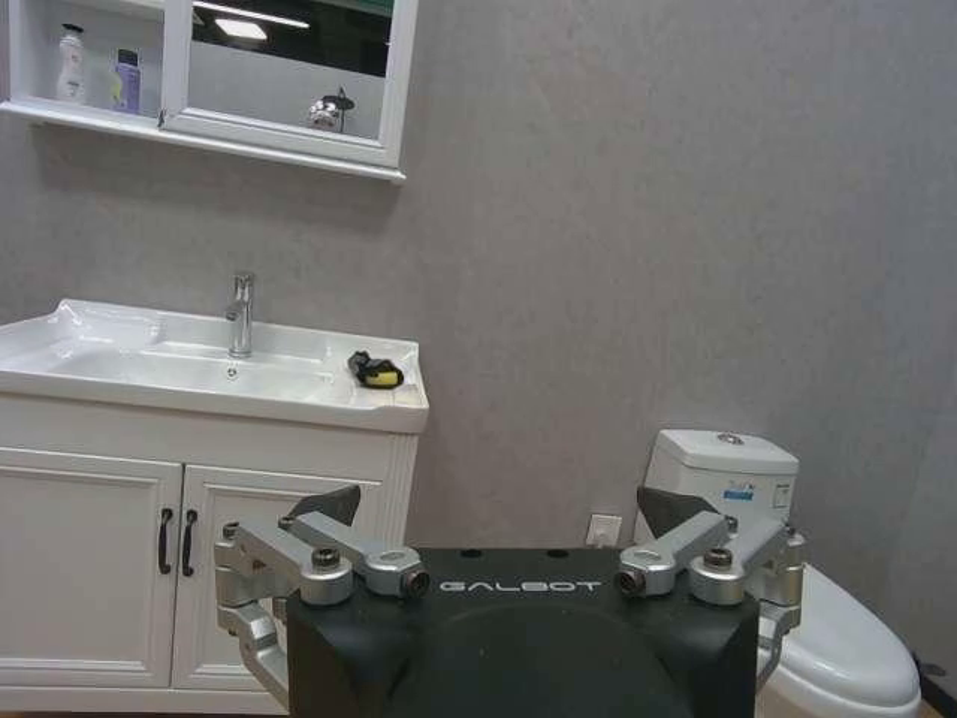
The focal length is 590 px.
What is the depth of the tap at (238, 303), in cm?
134.0
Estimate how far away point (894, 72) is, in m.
1.453
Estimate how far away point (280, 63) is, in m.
1.199
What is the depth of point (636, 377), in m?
1.553
